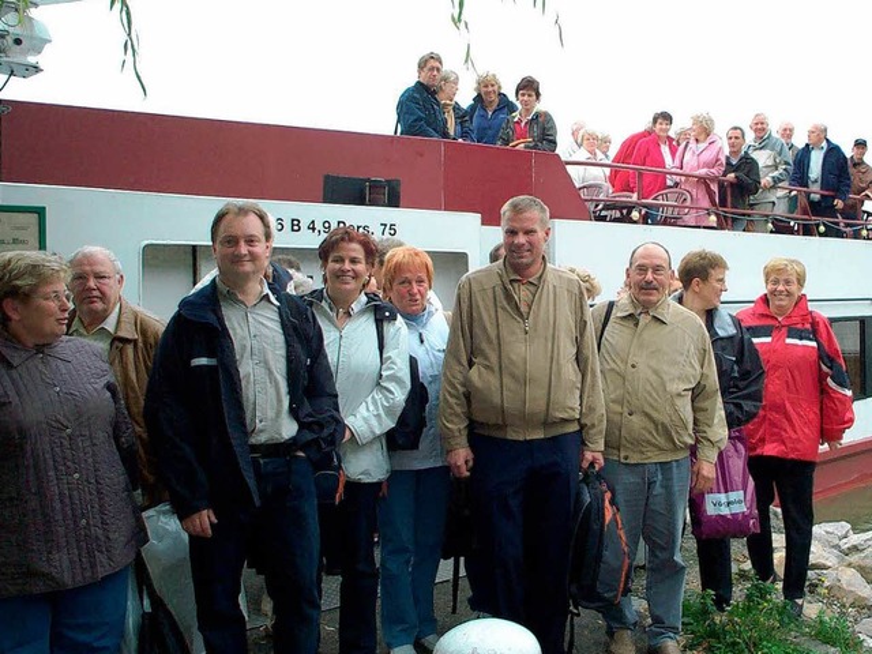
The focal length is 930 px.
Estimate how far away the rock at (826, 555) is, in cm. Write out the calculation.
Edge pixels: (809, 557), (843, 557)
Physical size ≈ 25.3 cm
Size in pixels = 843 − 809 = 34 px
Depth = focal length × physical size / size in pixels = 930 × 25.3 / 34 = 692.0 cm
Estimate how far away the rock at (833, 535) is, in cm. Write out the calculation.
Edge pixels: (812, 534), (853, 532)
Physical size ≈ 37.8 cm
Size in pixels = √((853 − 812)² + (534 − 532)²) = 41 px
Depth = focal length × physical size / size in pixels = 930 × 37.8 / 41 = 857.4 cm
